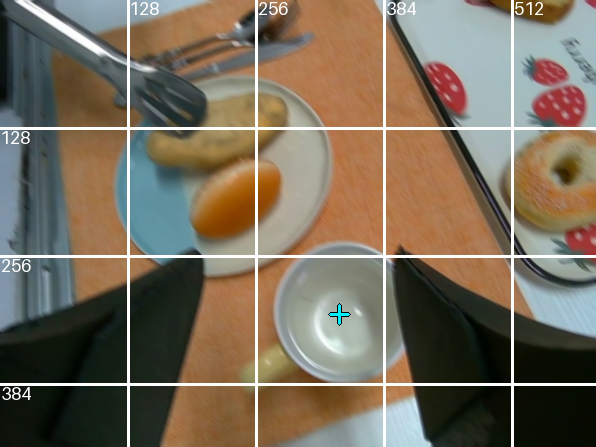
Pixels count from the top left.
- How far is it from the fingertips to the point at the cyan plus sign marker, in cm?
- 17.6 centimetres
